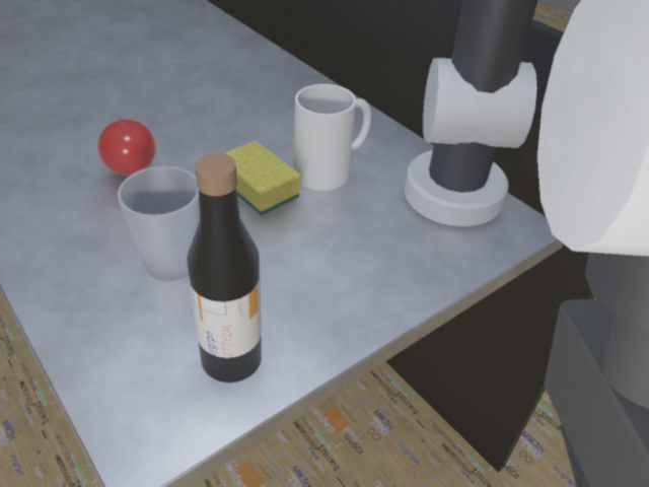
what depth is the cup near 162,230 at About 0.602 metres from the camera.
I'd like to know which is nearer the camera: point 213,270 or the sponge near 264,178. It looks like point 213,270 is nearer.
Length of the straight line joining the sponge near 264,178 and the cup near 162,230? I get 0.185 metres.
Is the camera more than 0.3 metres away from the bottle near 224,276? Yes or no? Yes
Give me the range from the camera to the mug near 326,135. Close to 0.741 metres.
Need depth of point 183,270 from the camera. Estimated at 0.661 metres.
